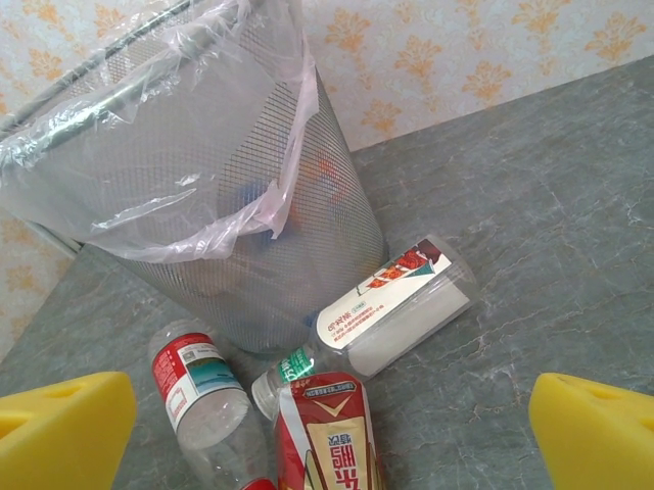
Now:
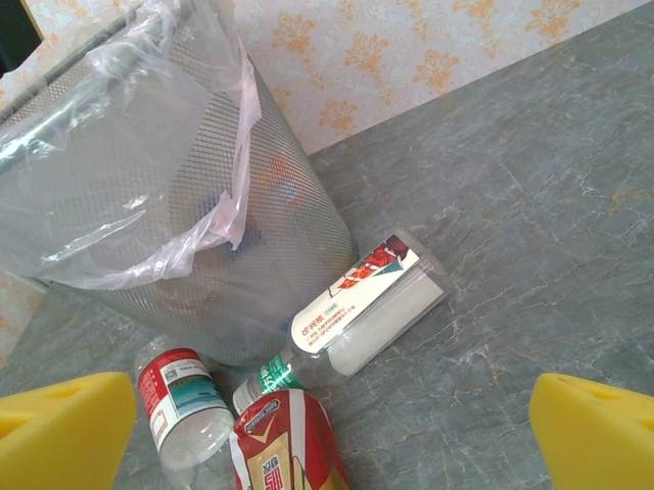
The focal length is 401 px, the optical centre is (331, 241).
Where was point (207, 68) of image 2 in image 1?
[272, 57]
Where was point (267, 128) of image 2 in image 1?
[318, 122]
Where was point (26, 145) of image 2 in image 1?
[96, 114]
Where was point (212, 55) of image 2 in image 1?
[278, 44]
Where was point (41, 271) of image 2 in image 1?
[89, 236]
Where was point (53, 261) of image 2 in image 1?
[102, 229]
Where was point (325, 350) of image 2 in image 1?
[349, 348]
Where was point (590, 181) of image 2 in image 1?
[638, 211]
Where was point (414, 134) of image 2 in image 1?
[456, 143]
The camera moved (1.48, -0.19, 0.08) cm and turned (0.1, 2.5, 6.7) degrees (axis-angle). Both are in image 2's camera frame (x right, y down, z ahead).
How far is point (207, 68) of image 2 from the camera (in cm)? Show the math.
Match in image 1: (272, 57)
Lens distortion: small
Without the rotation = (272, 57) rotated by (-0.1, -2.5, -6.7) degrees = (233, 65)
Disparity in x = 233 - 207 = 26 px
Pixels from centre = 233 - 331 = -98 px
Depth = (focal length × move right - pixels from centre × move ahead) / disparity = (401 × 1.48 - (-98) × 0.08) / 26 = (593.48 - (-7.84)) / 26 = 601.32 / 26 = 23.1 cm
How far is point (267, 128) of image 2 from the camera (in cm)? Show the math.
Match in image 1: (318, 122)
Lens distortion: small
Without the rotation = (318, 122) rotated by (-0.1, -2.5, -6.7) degrees = (287, 126)
Disparity in x = 287 - 267 = 20 px
Pixels from centre = 287 - 331 = -44 px
Depth = (focal length × move right - pixels from centre × move ahead) / disparity = (401 × 1.48 - (-44) × 0.08) / 20 = (593.48 - (-3.52)) / 20 = 597 / 20 = 29.9 cm
